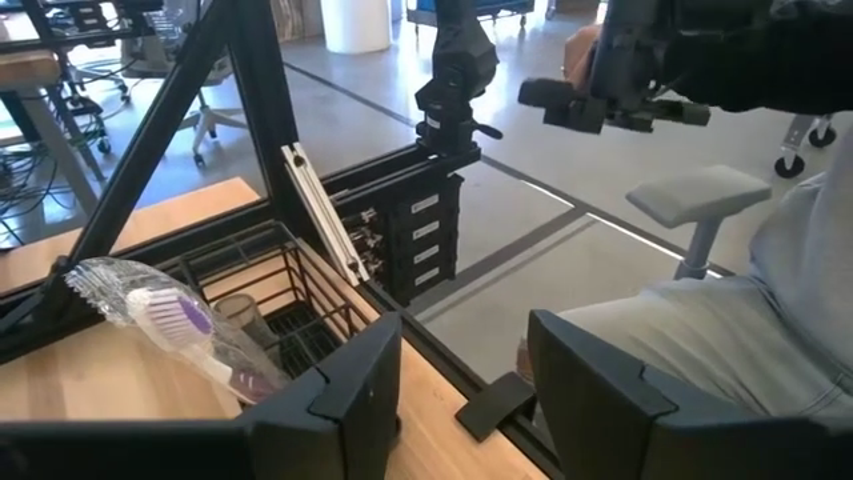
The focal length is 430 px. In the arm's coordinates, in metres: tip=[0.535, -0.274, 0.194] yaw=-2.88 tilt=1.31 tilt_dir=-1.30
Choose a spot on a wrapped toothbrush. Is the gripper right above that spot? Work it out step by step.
Wrapped toothbrush: at (167, 310)
Going straight down, the gripper lands: below the image
Error right in the image ≈ -0.091 m
Error up in the image ≈ 0.017 m
Image right, in the arm's axes = (cos(yaw), sin(yaw)) = (cos(-2.88), sin(-2.88)) = (-0.966, -0.259)
Image up, in the arm's axes = (-sin(yaw), cos(yaw)) = (0.259, -0.966)
Move = error right × image right + error up × image up = -0.091 × (-0.966, -0.259) + 0.017 × (0.259, -0.966) = (0.092, 0.007) m
Target = tip + move = (0.535, -0.274) + (0.092, 0.007) = (0.627, -0.267) m
Distance to move = √(0.092² + 0.007²) = 0.092 m
Lined up (within 0.02 m)? 0.092 ≥ 0.02, so no
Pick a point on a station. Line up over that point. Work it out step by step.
Station: at (287, 286)
Going straight down, the gripper lands: below the image
Error right in the image ≈ -0.157 m
Error up in the image ≈ 0.238 m
Image right, in the arm's axes = (cos(yaw), sin(yaw)) = (cos(-2.88), sin(-2.88)) = (-0.966, -0.259)
Image up, in the arm's axes = (-sin(yaw), cos(yaw)) = (0.259, -0.966)
Move = error right × image right + error up × image up = -0.157 × (-0.966, -0.259) + 0.238 × (0.259, -0.966) = (0.213, -0.189) m
Target = tip + move = (0.535, -0.274) + (0.213, -0.189) = (0.748, -0.463) m
Distance to move = √(0.213² + (-0.189)²) = 0.285 m
Lined up before the move (within 0.02 m)? 0.285 ≥ 0.02, so no
